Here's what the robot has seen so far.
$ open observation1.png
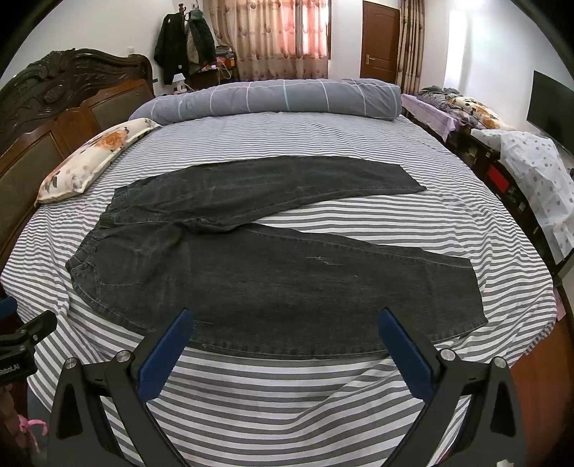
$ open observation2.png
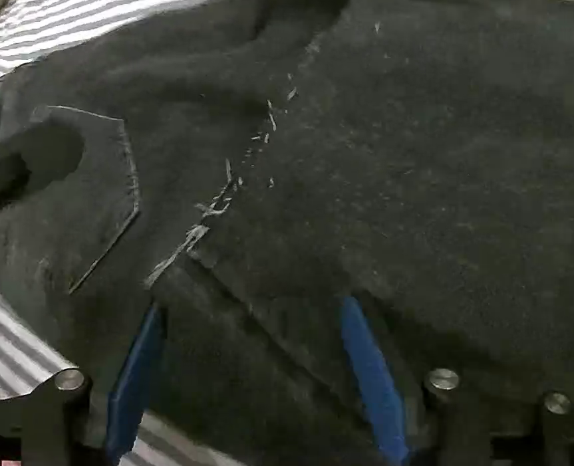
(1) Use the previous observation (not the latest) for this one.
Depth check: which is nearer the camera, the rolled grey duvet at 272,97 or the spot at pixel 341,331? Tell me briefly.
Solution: The closer one is the spot at pixel 341,331.
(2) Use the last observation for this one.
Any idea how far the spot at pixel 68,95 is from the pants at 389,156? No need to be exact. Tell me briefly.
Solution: About 9 inches, straight-line.
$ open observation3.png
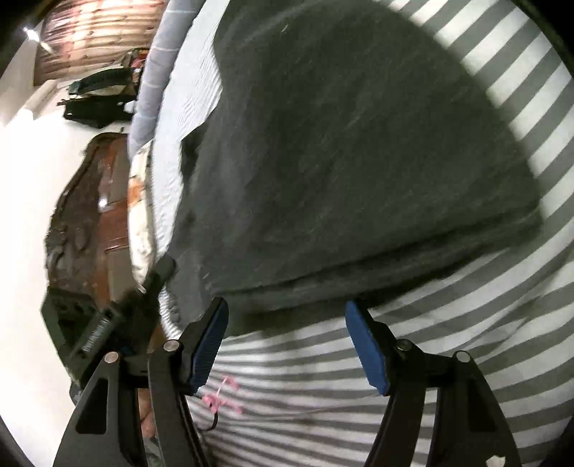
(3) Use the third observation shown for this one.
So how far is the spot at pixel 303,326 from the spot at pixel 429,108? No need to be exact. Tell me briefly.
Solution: That's roughly 6 inches.
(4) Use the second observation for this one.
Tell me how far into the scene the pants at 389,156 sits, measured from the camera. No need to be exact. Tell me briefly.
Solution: It's roughly 6 inches from the lens.
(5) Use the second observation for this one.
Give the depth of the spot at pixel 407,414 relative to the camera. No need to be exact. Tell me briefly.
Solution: 3 inches or so.
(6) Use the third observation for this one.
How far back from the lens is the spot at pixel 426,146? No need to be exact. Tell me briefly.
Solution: I'd say 3 inches.
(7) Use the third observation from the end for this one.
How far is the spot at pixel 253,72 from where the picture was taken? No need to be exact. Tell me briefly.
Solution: Approximately 103 inches.
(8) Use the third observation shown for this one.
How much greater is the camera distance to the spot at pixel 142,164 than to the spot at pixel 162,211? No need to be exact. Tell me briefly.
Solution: 11 inches farther.
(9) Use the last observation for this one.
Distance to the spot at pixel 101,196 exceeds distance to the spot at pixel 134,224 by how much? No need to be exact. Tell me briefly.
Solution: 15 inches farther.
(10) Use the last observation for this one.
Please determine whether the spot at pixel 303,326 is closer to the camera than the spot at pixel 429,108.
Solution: no
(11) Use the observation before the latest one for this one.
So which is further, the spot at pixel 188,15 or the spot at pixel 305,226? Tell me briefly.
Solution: Looks like the spot at pixel 188,15.
